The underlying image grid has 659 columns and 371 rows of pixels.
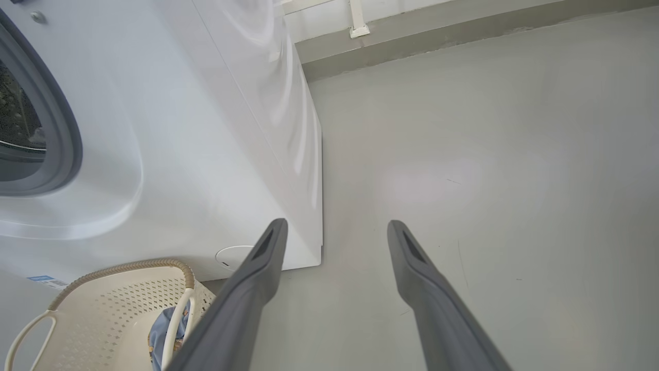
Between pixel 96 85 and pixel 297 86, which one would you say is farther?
pixel 297 86

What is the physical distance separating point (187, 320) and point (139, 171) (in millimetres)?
214

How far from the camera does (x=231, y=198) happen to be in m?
0.290

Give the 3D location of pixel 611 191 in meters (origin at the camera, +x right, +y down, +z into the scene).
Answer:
(0.472, 0.008, 0.403)

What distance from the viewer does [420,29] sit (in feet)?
2.801

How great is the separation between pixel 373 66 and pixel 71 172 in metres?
0.888

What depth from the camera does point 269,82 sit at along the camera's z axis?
13.41 inches

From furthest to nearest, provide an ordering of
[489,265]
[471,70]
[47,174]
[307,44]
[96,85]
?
[307,44] → [471,70] → [489,265] → [47,174] → [96,85]

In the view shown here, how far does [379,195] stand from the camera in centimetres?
52.7

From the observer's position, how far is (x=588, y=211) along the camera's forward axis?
1.294ft

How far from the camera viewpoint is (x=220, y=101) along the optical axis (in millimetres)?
212

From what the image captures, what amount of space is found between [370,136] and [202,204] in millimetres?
471

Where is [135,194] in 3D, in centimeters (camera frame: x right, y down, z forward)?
(-22.8, 0.9, 28.9)

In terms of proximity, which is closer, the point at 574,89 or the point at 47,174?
the point at 47,174

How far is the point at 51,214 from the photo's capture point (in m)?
0.329

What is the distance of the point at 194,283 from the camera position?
34.9cm

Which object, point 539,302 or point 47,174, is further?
point 539,302

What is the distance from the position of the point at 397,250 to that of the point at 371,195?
44.9cm

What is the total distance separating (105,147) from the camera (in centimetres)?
25.2

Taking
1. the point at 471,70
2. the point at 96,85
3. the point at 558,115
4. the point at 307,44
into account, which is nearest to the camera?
the point at 96,85

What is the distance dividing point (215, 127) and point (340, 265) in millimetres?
322

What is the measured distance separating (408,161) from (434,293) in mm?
530

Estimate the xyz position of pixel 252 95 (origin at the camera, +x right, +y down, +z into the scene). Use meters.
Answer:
(-0.085, -0.100, 0.277)
